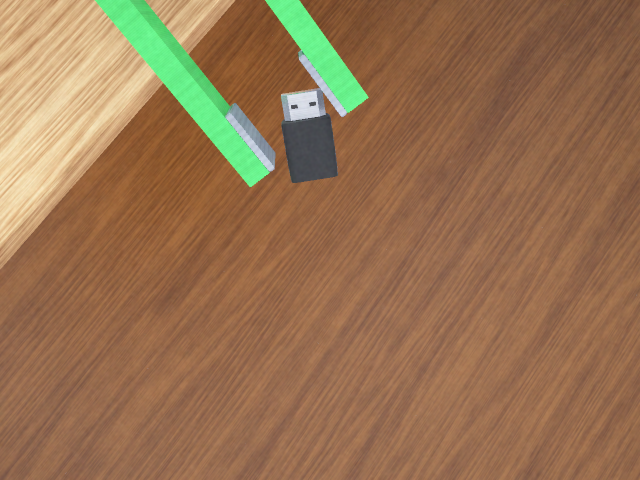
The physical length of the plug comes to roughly 3.0 cm.
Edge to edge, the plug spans 1.6 cm.
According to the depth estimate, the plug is 21.5 cm from the camera.
